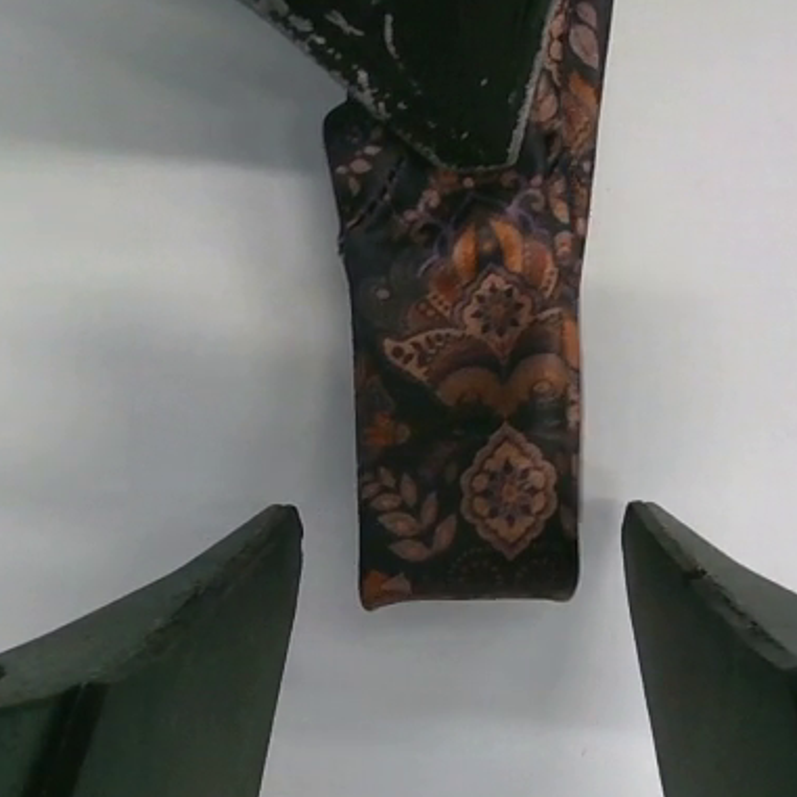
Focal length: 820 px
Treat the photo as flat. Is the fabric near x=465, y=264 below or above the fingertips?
above
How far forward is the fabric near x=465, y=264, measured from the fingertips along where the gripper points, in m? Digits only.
0.023
